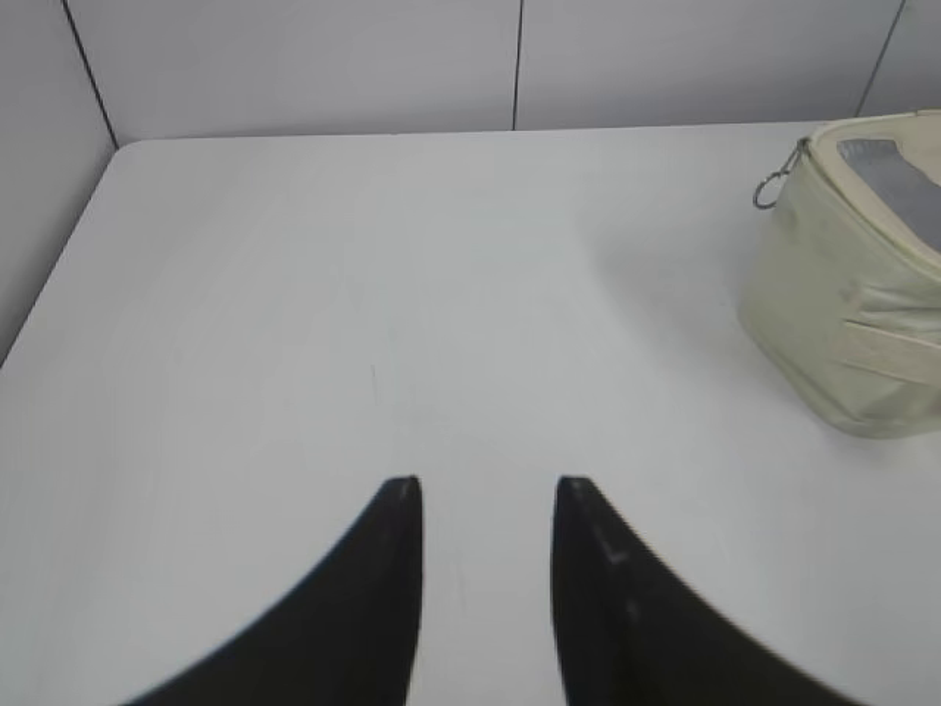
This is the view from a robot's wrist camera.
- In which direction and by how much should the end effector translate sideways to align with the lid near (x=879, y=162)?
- right by 9.0 inches
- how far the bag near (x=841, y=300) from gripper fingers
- ~14.3 inches
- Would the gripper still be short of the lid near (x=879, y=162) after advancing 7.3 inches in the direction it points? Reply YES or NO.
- YES
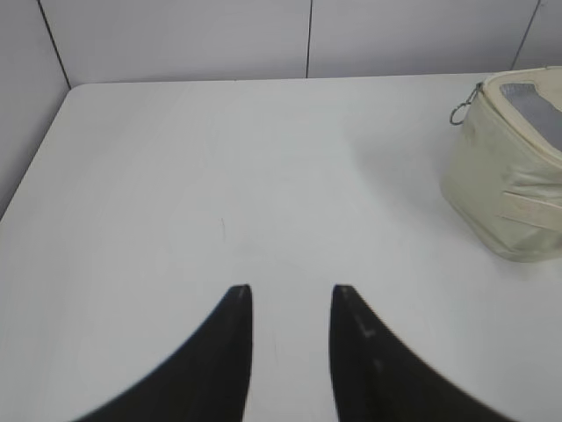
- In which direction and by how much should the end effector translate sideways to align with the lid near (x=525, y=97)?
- right by 9.1 inches
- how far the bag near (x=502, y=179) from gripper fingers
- ~14.2 inches
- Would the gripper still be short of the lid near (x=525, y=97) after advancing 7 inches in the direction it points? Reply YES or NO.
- YES
